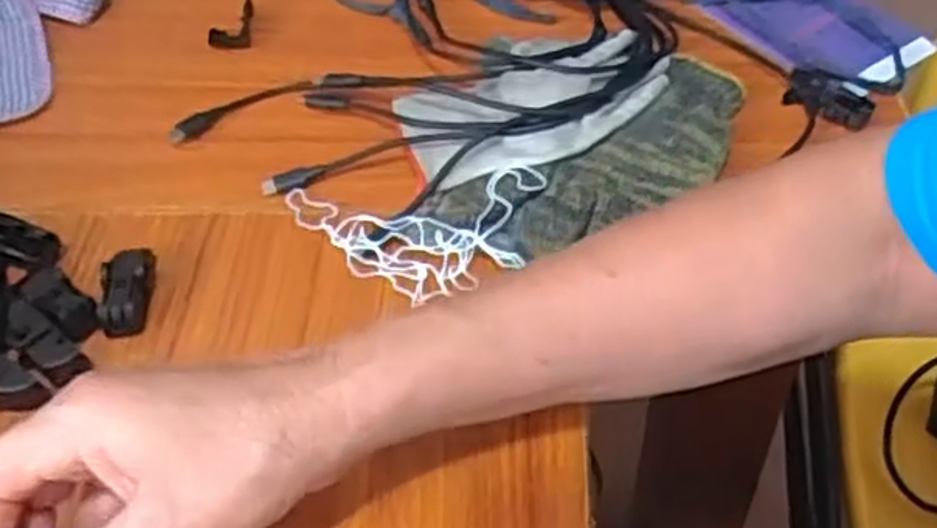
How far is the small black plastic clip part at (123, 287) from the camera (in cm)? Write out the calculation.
Edges: (130, 248), (123, 337)
Real span ≈ 4.1 cm
Span in the image = √((130 - 123)² + (337 - 248)²) = 89 px
Focal length ≈ 980 px
Depth = focal length × real span / span in the image = 980 × 4.1 / 89 = 45.1 cm
